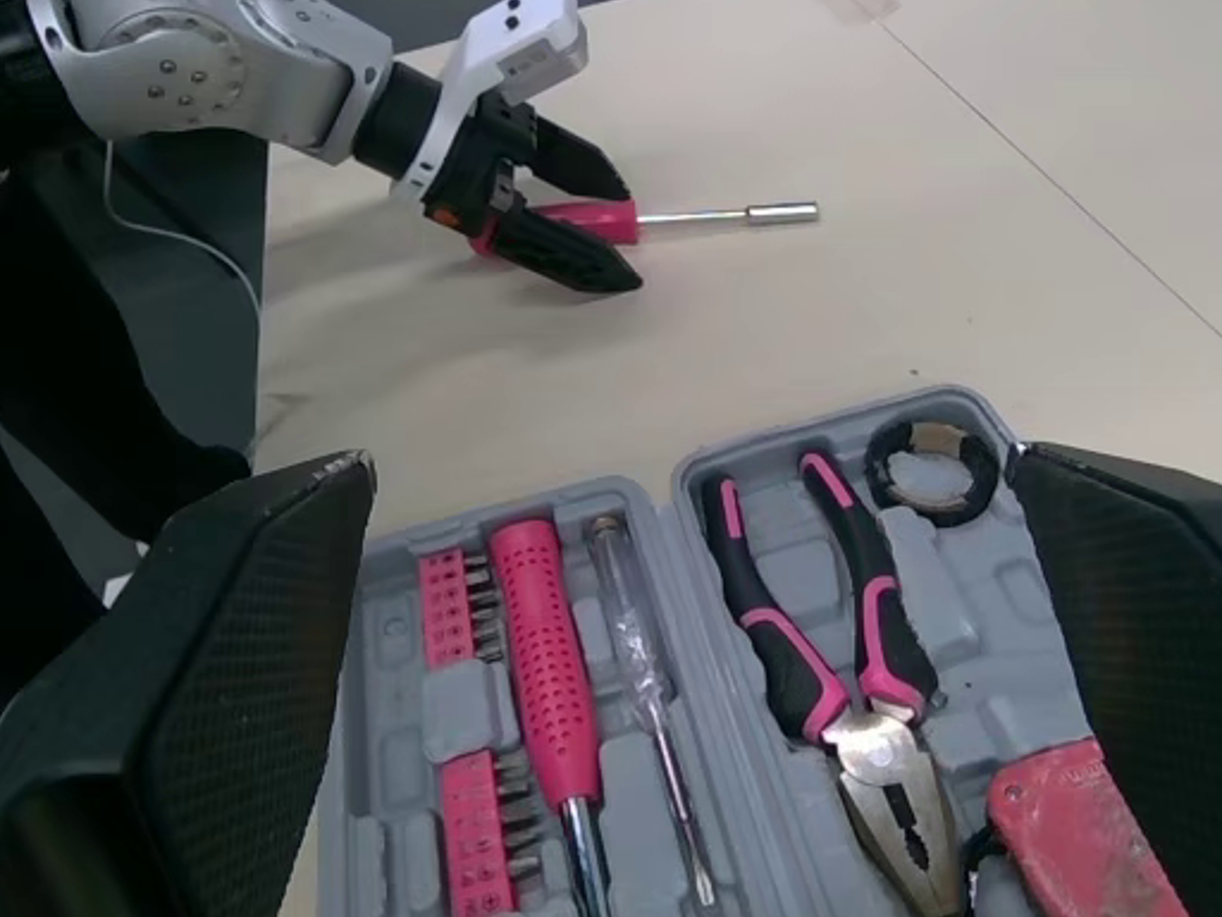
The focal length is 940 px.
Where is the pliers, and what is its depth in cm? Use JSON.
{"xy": [891, 791], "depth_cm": 25.0}
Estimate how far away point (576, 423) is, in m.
0.39
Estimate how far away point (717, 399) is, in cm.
38.2
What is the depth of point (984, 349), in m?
0.38
